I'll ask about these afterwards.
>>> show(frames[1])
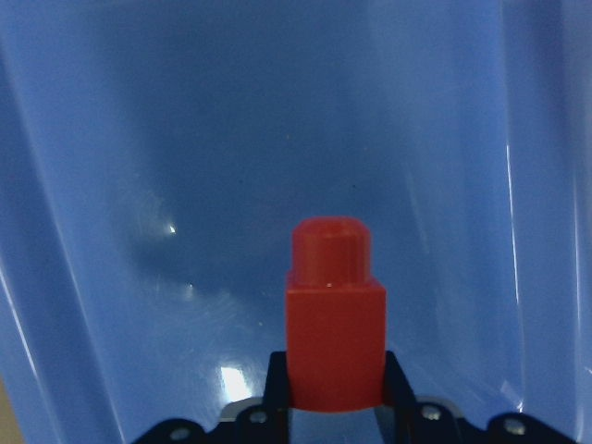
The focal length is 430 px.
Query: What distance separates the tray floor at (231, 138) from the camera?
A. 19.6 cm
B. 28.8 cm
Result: A
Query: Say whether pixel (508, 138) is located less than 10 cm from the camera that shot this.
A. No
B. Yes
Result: A
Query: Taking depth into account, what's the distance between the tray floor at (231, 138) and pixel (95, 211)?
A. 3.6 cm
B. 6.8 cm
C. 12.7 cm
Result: B
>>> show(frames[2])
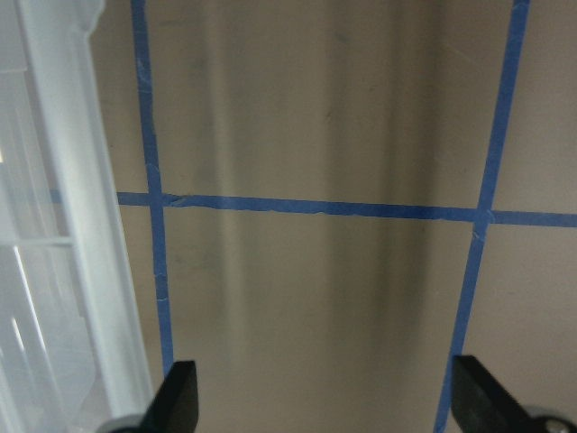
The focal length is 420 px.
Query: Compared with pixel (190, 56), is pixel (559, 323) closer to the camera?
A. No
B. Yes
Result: A
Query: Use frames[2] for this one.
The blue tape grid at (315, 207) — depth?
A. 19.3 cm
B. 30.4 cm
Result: B
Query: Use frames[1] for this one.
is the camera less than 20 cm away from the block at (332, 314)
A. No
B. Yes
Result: B
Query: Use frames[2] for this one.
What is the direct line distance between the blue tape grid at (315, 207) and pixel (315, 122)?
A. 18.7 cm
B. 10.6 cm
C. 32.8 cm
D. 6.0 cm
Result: D
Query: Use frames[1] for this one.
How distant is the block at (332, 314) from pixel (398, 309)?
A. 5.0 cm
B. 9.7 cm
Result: B
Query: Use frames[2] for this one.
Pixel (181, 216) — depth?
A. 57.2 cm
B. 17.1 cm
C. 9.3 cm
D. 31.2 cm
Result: D
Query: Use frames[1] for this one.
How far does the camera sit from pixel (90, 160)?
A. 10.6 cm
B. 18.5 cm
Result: B
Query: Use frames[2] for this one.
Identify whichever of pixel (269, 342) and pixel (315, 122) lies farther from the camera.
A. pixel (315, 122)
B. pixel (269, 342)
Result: B
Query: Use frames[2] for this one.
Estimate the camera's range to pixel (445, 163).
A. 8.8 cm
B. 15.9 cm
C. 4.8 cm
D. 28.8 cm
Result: D
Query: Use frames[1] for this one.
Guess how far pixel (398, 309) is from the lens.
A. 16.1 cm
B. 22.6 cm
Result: B
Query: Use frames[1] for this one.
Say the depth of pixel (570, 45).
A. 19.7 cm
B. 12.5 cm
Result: A
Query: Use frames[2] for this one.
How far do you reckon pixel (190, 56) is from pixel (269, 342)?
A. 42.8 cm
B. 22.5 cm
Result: B
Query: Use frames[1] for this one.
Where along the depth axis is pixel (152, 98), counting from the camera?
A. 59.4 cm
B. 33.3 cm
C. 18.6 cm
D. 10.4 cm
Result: C
